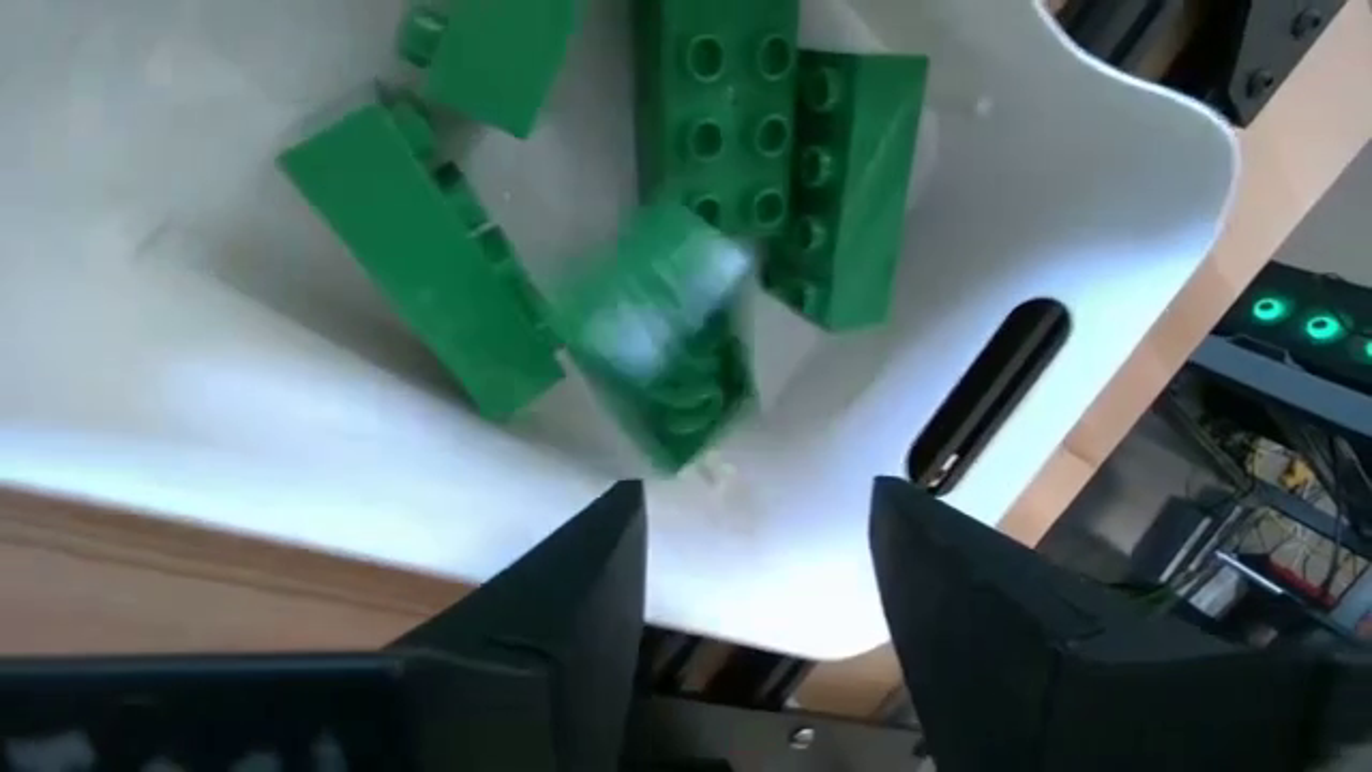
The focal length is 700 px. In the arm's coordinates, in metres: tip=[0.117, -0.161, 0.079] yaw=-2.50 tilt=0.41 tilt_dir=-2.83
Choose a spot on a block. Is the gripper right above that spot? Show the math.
Block: pixel (393, 200)
Spot straight below the gripper: (660, 374)
Gap right in the picture ≈ -0.046 m
Gap up in the picture ≈ 0.038 m
Picture right, in the arm's axes = (cos(yaw), sin(yaw)) = (cos(-2.50), sin(-2.50)) = (-0.801, -0.598)
Picture up, in the arm's axes = (-sin(yaw), cos(yaw)) = (0.598, -0.801)
Move = gap right × picture right + gap up × picture up = -0.046 × (-0.801, -0.598) + 0.038 × (0.598, -0.801) = (0.060, -0.003) m
New position = tip + move = (0.117, -0.161) + (0.060, -0.003) = (0.177, -0.164) m
Length of the move = √(0.060² + (-0.003)²) = 0.060 m
Lined up (within 0.02 m)? 0.060 ≥ 0.02, so no
